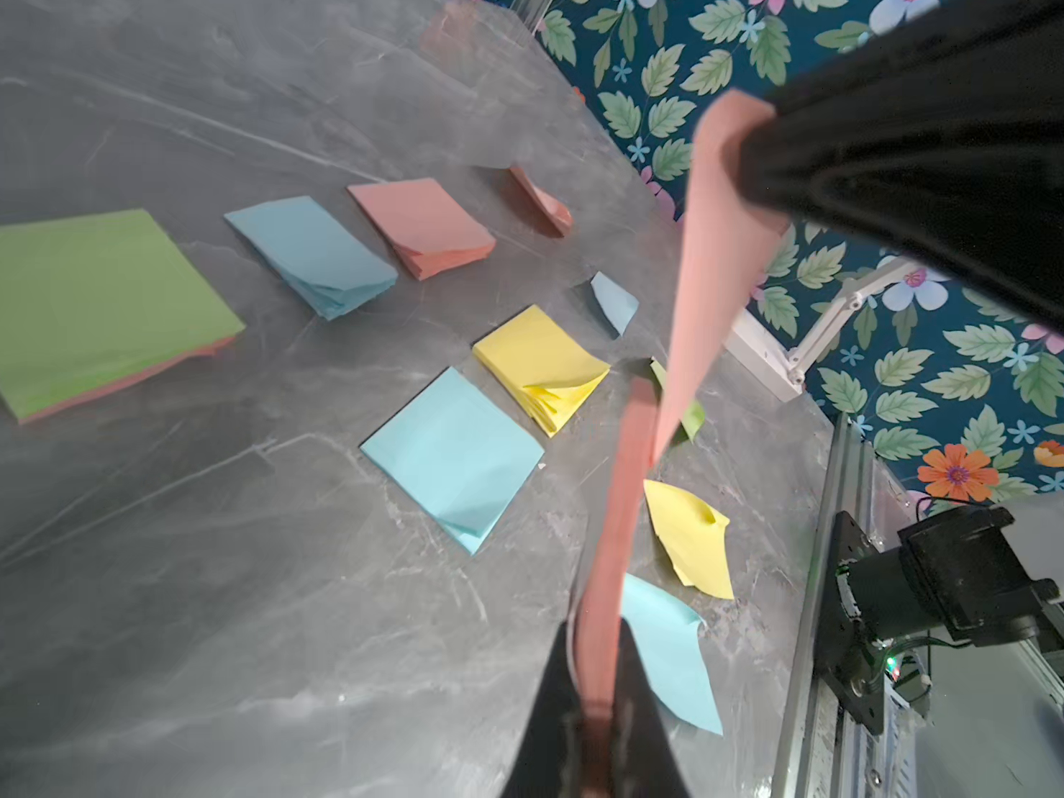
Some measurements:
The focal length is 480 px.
For the thin yellow paper page located at 532,355, the width is 7.9 cm.
The depth at the thin yellow paper page located at 532,355 is 34.6 cm.
Along the camera's viewing axis, the green page located at 76,301 is 19.3 cm out.
